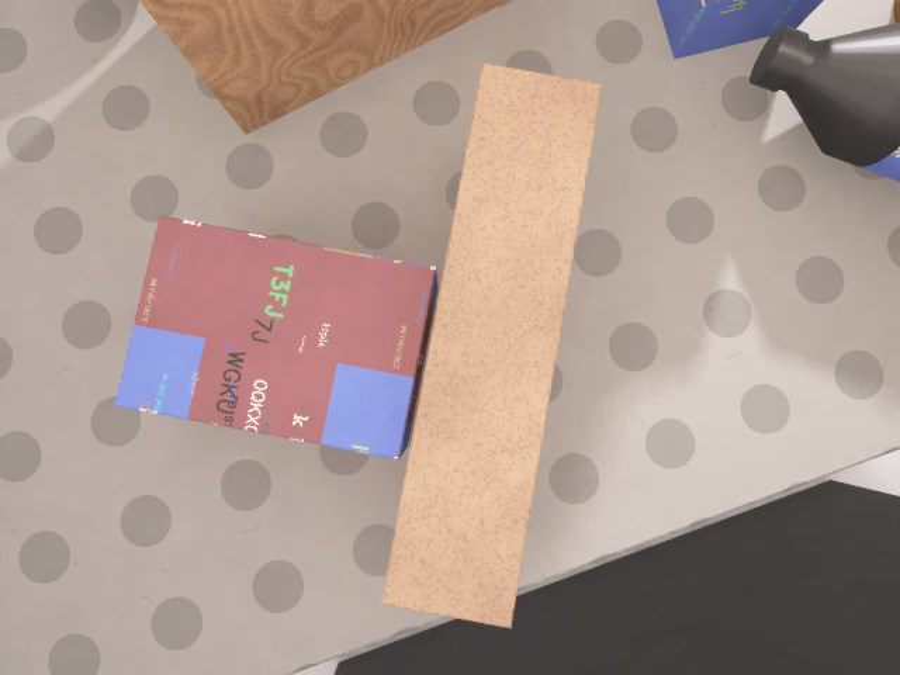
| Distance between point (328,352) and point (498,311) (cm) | 8cm |
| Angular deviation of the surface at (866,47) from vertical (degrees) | 57 deg |
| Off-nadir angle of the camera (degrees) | 5 deg |
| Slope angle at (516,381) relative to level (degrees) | 0 deg |
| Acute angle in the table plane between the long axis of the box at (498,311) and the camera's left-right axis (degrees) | 80 deg |
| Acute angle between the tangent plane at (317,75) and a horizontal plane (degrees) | 90 deg |
